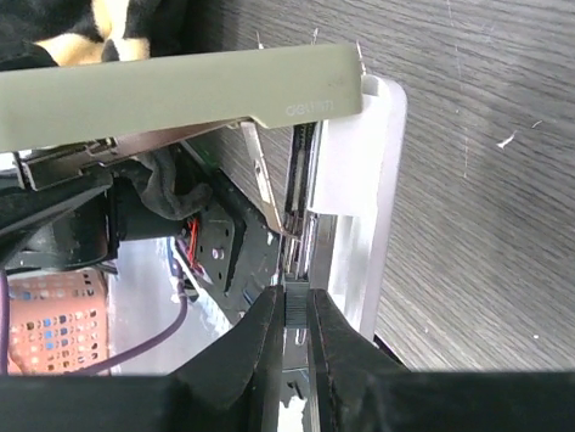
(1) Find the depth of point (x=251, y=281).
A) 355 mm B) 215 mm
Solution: A)
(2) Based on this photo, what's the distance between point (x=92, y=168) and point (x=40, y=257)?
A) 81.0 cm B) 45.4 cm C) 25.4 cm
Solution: C)
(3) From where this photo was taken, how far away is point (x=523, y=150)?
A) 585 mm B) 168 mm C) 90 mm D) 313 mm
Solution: B)
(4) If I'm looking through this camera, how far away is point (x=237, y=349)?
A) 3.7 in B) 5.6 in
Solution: A)
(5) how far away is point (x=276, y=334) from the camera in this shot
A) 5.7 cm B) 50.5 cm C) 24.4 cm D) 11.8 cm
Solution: D)
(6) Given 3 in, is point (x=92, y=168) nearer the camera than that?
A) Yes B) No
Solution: B)
